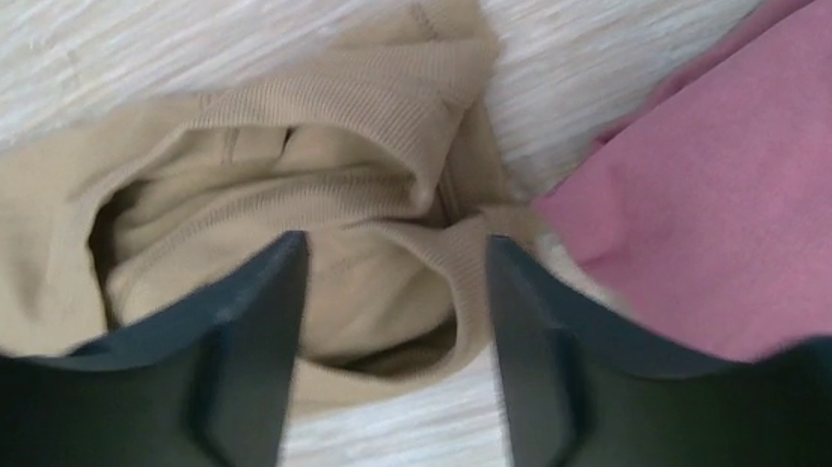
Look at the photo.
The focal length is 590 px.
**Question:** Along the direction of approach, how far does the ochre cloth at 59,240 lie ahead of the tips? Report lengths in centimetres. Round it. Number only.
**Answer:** 6

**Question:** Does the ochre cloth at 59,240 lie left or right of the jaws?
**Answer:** left

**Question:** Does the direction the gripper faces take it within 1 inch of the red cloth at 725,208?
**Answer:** no

